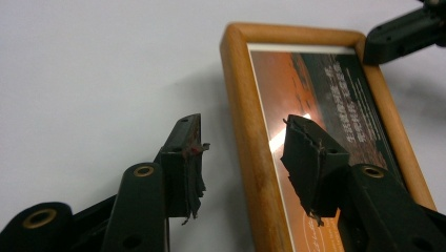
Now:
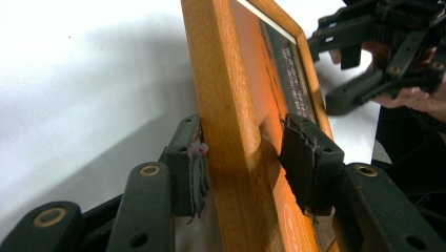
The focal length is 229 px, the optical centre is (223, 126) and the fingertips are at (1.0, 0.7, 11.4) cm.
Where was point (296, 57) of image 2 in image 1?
[352, 67]
